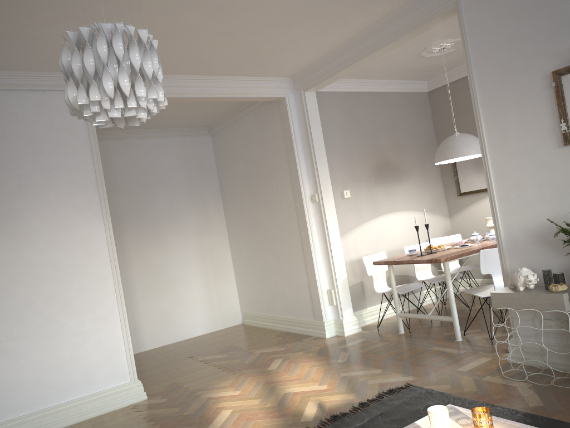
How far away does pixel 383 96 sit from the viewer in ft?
19.9

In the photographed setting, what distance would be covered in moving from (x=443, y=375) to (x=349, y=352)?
1.15 metres

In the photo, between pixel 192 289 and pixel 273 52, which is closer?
pixel 273 52

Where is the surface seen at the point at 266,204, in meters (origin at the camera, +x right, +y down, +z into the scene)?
(-0.22, -0.20, 5.95)

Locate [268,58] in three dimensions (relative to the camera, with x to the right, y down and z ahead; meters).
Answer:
(-0.15, -1.50, 4.53)

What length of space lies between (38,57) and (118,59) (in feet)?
7.65

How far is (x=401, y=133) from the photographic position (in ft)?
20.3

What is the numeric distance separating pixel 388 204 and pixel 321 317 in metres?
1.64

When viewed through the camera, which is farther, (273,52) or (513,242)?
(273,52)

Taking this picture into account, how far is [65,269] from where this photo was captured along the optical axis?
3985mm

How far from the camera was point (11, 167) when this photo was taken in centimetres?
385

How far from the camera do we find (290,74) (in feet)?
16.8

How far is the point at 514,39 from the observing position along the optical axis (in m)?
3.26

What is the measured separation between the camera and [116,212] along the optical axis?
20.3ft

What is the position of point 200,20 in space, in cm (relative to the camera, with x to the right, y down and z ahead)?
(-60, -143, 350)

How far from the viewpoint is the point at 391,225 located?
5927 millimetres

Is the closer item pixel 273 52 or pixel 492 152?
pixel 492 152

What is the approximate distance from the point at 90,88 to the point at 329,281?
3975 millimetres

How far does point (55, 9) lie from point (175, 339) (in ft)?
14.5

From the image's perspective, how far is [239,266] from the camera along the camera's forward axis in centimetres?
678

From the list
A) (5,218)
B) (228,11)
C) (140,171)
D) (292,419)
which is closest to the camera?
(292,419)

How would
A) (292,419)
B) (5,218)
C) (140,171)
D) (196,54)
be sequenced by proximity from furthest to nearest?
1. (140,171)
2. (196,54)
3. (5,218)
4. (292,419)

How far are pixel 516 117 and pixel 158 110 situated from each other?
248cm
